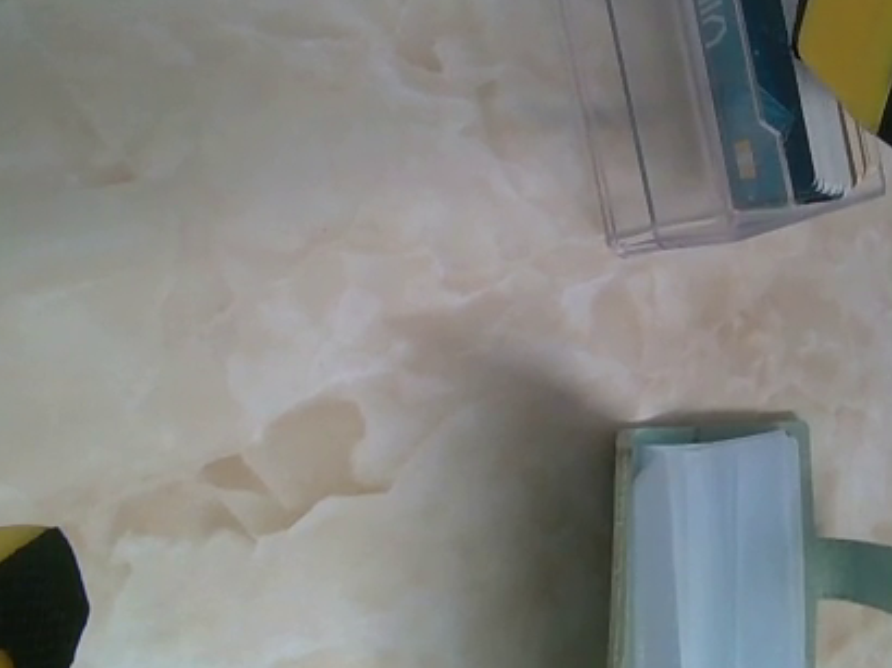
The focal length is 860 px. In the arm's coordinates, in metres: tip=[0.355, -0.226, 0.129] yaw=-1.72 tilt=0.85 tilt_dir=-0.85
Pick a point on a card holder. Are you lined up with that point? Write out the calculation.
Card holder: pixel (712, 595)
Where the gripper would land, going straight down: (184, 485)
Gap right in the image ≈ 0.153 m
Gap up in the image ≈ -0.039 m
Image right, in the arm's axes = (cos(yaw), sin(yaw)) = (cos(-1.72), sin(-1.72)) = (-0.149, -0.989)
Image up, in the arm's axes = (-sin(yaw), cos(yaw)) = (0.989, -0.149)
Move = gap right × image right + gap up × image up = 0.153 × (-0.149, -0.989) + (-0.039) × (0.989, -0.149) = (-0.061, -0.146) m
New position = tip + move = (0.355, -0.226) + (-0.061, -0.146) = (0.294, -0.372) m
Distance to move = √((-0.061)² + (-0.146)²) = 0.158 m
Lined up (within 0.02 m)? 0.158 ≥ 0.02, so no
